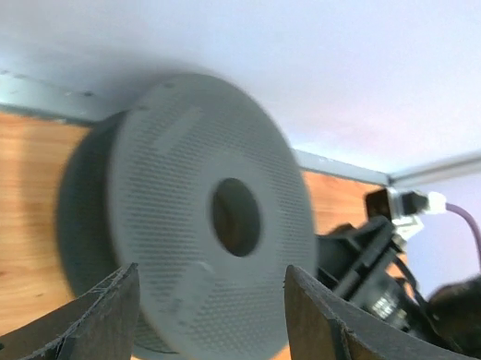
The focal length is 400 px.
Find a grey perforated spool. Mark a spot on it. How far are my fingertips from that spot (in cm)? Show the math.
Where the fingertips would meet: pixel (211, 272), depth ≈ 14.9 cm
Grey perforated spool: pixel (200, 145), depth ≈ 24.5 cm
Ahead = object depth - fingertip depth = 24.5 - 14.9 = 9.6 cm
Right of the fingertips ≈ -0.7 cm
Down from the fingertips ≈ -6.6 cm
Straight-line distance = √(ahead² + right² + down²) = √(9.6² + (-0.7)² + (-6.6)²) = 11.7 cm
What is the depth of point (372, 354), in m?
0.071
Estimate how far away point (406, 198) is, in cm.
38.4
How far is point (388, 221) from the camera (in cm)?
35.4
